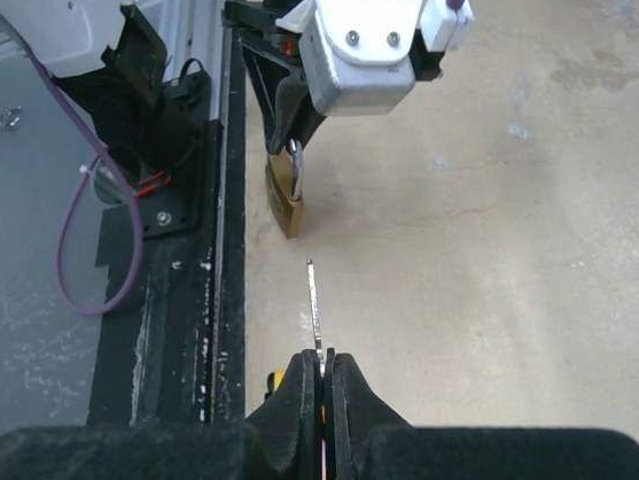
1. Which is closest to the camera between the surface at (470, 303) and the surface at (141, 94)?
The surface at (470, 303).
2. Tell me the distance from the camera to the surface at (552, 186).
37.9 centimeters.
3. What's the distance between the surface at (614, 139) and the surface at (272, 206)?
28.1 centimeters.
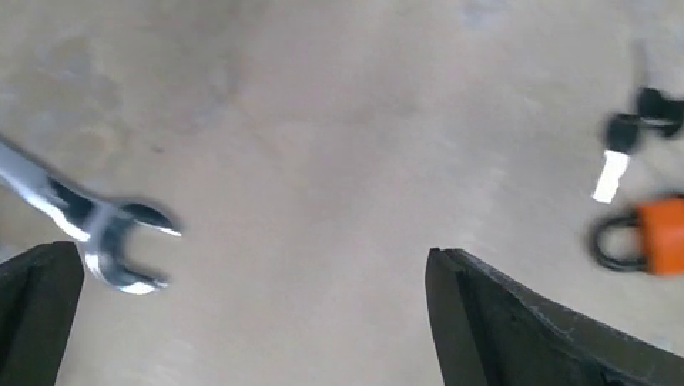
4. Which is closest to the camera between the surface at (492, 42) and the surface at (66, 69)?
The surface at (66, 69).
5. Tell me the distance from the camera to the surface at (141, 108).
32.7 centimeters.
6. What's the distance between the surface at (244, 90) and the surface at (187, 346)?
14.4 centimeters.
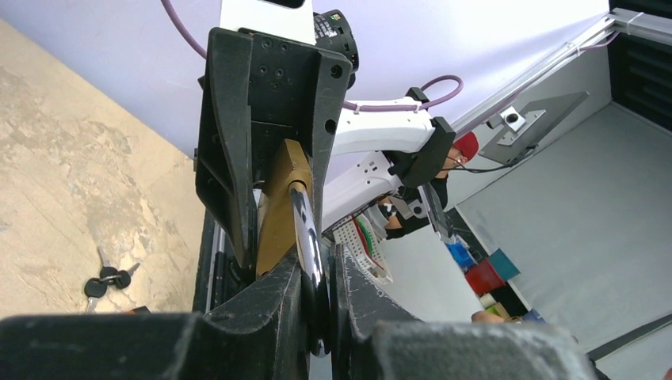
7. Which is closest to the camera between the surface at (272, 195) and the surface at (533, 165)?
The surface at (272, 195).
8. Tell me the distance from the camera to the surface at (616, 188).
266.4 centimeters.
9. What's the distance between the surface at (616, 188) and the surface at (135, 304)?
331.4 centimeters.
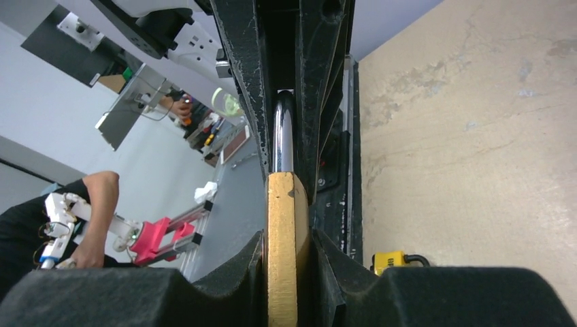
10. Which is closest to the camera between the surface at (497, 202) and the surface at (235, 147)?
The surface at (497, 202).
11. Tell me the distance from the camera to the surface at (382, 231).
42.1 centimeters.
12. What's the distance between the surface at (235, 147) and the surface at (318, 244)?
91.6 centimeters.
